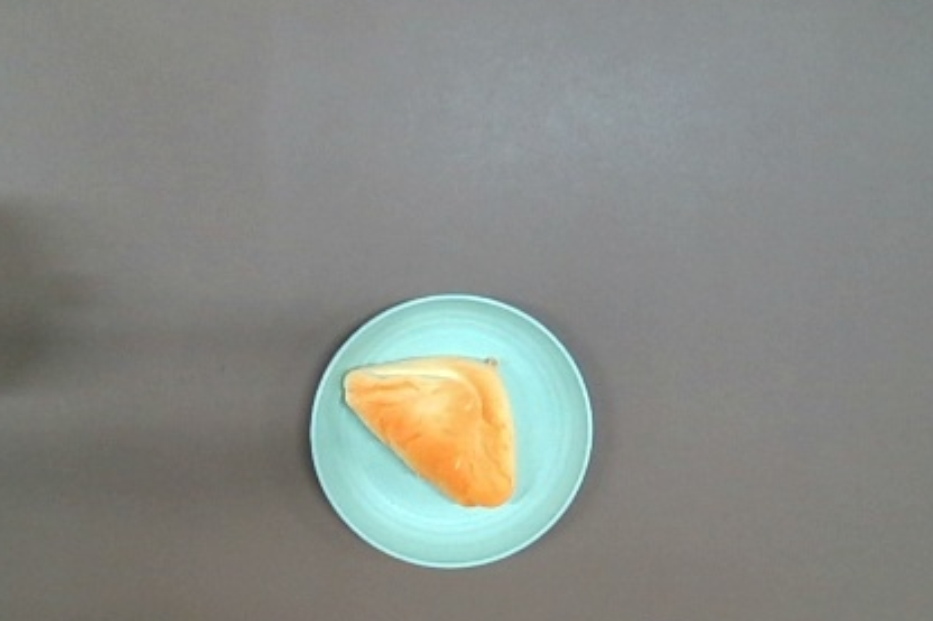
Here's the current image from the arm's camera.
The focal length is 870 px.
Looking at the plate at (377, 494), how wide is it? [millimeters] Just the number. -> 198
